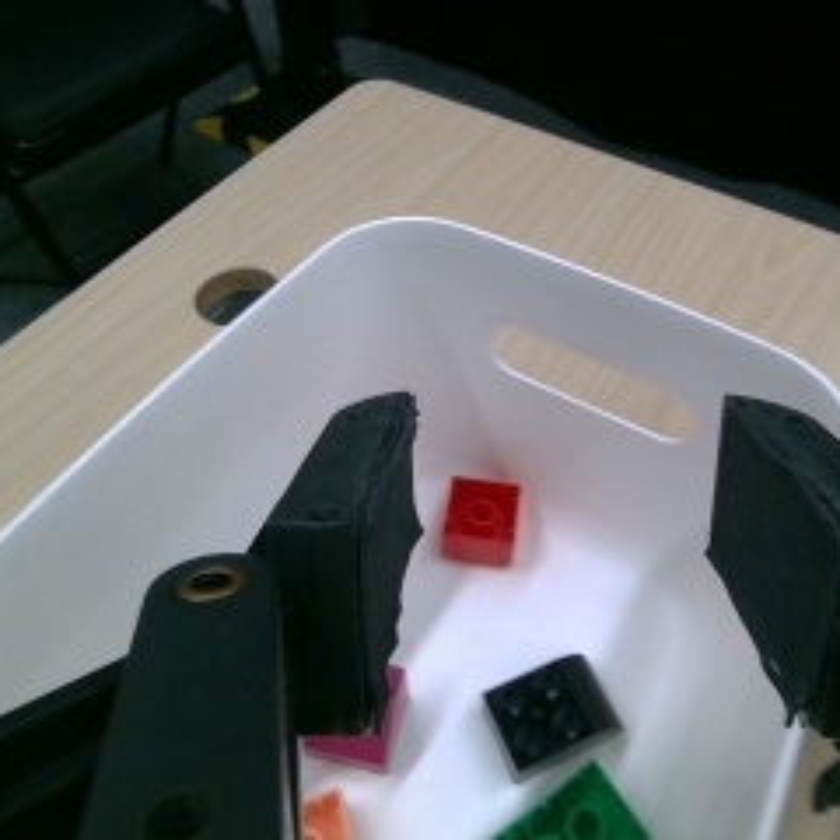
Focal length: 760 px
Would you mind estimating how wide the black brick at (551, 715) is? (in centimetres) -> 4.1
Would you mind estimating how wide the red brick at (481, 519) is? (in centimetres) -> 3.2
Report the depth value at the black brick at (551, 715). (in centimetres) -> 28.3
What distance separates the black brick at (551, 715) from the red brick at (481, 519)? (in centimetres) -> 8.8
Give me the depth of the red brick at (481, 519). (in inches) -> 13.1
